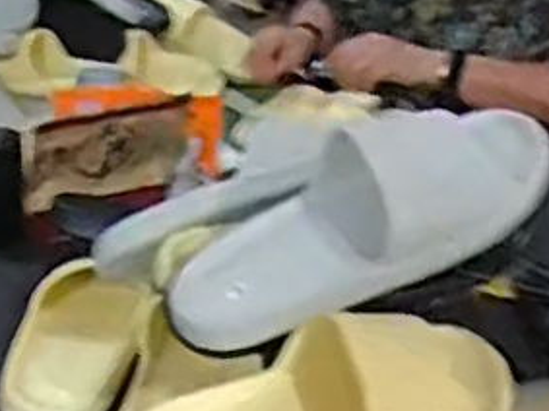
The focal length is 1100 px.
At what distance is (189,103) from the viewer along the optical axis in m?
1.115

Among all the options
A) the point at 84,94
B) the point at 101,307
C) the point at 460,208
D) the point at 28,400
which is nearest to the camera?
the point at 460,208

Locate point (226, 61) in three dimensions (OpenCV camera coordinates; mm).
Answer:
(-80, -233, 1797)

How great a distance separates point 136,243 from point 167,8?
992 mm

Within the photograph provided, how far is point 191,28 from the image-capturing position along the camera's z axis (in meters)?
1.787

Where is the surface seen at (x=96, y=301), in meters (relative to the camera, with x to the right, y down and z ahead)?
(-0.147, 0.079, 0.892)

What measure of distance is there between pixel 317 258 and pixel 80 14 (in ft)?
3.595

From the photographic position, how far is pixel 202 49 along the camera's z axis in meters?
1.787

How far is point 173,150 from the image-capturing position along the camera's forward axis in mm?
1131

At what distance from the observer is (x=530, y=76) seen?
4.865 ft

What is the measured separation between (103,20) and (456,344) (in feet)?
3.722

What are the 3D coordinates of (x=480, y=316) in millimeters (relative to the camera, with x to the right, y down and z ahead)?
(144, 79, 796)

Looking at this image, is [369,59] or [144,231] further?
[369,59]

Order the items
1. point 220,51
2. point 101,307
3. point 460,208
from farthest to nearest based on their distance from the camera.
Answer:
point 220,51 → point 101,307 → point 460,208

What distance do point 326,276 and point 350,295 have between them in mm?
20

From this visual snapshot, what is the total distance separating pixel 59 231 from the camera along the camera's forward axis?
106.6 cm

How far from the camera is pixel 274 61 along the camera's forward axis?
156.2 centimetres

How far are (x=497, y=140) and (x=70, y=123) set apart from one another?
1.561ft

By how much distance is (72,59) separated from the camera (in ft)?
5.125

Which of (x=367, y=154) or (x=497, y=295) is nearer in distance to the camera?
(x=367, y=154)

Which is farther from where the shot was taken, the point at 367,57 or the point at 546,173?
the point at 367,57

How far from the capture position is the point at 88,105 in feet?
3.620

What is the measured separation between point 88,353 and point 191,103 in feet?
1.218
